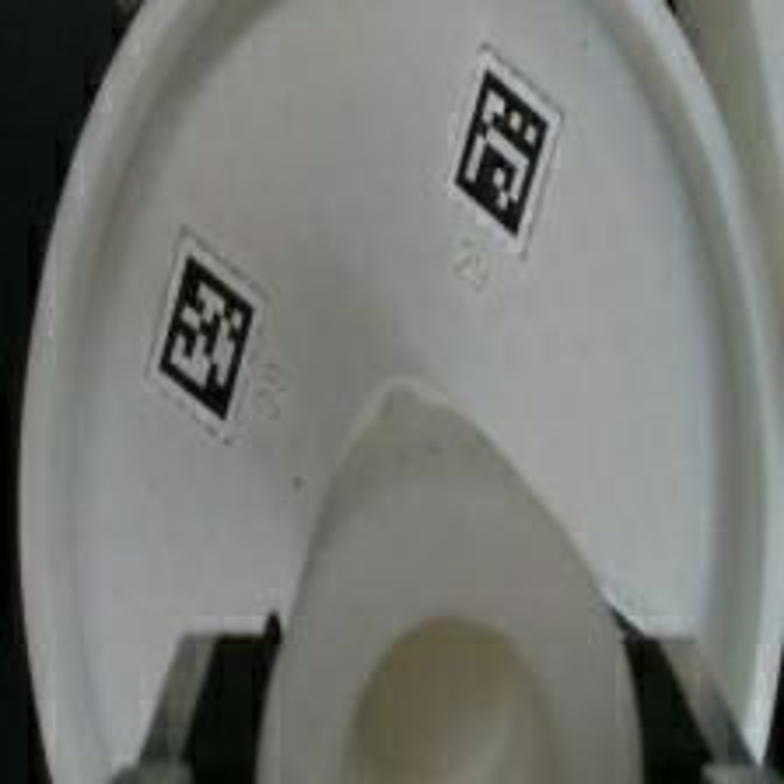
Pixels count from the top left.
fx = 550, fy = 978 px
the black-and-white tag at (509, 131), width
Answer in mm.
27 mm.
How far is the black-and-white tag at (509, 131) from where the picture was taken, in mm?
159 mm.
